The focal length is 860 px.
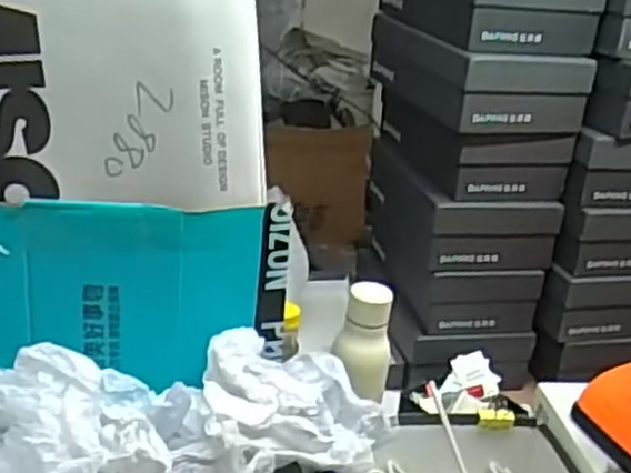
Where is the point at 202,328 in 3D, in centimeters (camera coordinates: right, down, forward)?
(-11.0, 9.0, 85.0)

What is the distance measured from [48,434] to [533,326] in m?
0.695

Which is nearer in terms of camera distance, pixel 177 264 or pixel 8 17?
pixel 8 17

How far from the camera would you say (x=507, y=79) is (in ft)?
3.307

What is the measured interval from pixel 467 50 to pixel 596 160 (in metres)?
0.224

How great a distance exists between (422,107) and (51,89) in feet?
1.711

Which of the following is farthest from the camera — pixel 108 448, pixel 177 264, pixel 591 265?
pixel 591 265

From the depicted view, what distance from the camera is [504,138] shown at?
3.446 ft

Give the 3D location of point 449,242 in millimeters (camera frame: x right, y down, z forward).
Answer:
(171, 8, 1097)

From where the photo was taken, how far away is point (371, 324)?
3.035 feet

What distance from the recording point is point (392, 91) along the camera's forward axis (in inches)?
48.45

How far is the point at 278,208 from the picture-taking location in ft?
2.783

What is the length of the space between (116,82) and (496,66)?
453 millimetres

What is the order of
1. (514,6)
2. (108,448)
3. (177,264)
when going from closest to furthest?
(108,448)
(177,264)
(514,6)

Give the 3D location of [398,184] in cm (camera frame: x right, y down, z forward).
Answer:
(11.7, -7.3, 121.2)

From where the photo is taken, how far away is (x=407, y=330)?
3.824 feet

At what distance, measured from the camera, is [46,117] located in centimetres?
76.8

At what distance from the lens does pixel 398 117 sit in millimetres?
1231

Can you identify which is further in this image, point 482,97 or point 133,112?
point 482,97

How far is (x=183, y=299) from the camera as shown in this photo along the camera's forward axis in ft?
2.727

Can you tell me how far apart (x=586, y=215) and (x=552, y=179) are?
0.063 meters

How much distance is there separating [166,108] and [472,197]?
0.450 metres

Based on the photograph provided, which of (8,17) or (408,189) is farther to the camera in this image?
(408,189)
